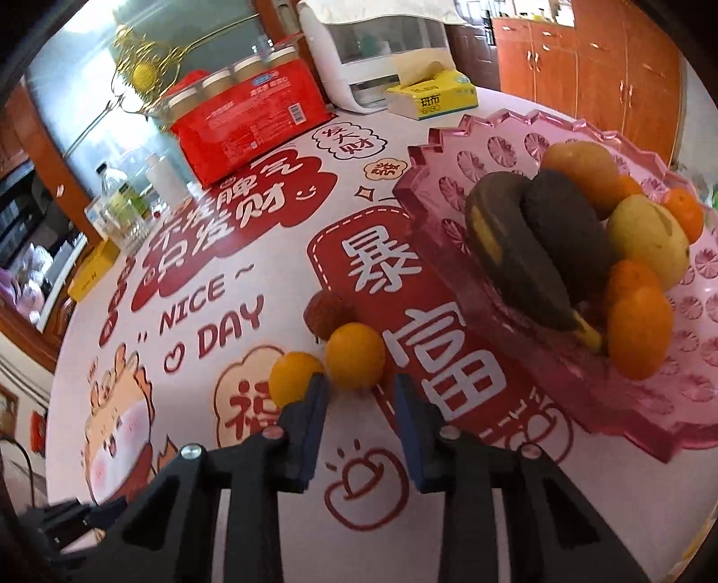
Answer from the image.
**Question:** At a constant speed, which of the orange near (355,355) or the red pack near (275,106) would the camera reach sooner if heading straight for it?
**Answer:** the orange

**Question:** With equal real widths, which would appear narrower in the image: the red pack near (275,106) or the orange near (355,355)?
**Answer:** the red pack

